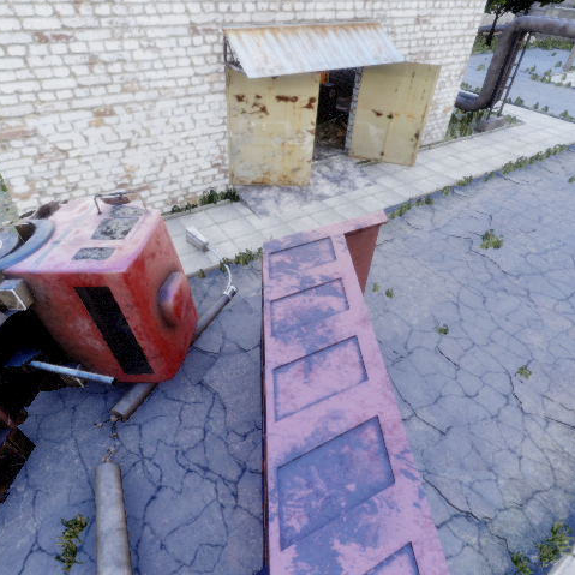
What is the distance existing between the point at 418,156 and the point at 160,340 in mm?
15244

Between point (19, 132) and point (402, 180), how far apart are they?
1311 centimetres

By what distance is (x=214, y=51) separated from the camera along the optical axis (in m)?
10.6

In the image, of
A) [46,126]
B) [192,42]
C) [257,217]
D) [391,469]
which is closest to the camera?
[391,469]

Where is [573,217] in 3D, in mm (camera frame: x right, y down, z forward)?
(10428, -2591, 14068)

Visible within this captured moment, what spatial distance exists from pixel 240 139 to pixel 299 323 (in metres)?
9.30

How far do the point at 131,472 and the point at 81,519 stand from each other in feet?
3.20

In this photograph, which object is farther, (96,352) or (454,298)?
(454,298)

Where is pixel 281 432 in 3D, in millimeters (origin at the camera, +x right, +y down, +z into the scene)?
(-67, 1493, 4128)

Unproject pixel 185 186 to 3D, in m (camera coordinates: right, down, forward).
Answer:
(-3.46, -3.44, 12.70)

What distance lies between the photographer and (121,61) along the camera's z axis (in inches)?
373

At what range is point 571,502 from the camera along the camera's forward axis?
690 centimetres

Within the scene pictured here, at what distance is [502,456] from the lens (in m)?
7.40

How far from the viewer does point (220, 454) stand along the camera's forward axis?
23.3ft

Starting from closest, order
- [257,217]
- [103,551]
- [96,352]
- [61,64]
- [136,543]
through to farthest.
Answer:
[103,551] → [136,543] → [96,352] → [61,64] → [257,217]

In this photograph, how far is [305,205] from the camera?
44.9ft

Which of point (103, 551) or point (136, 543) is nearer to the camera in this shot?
point (103, 551)

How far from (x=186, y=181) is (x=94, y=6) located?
5264 millimetres

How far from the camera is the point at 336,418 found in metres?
4.28

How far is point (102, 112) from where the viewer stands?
392 inches

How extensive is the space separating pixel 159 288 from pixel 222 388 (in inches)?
101

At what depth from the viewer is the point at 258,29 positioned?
1072 centimetres

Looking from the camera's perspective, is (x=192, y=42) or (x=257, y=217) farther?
(x=257, y=217)
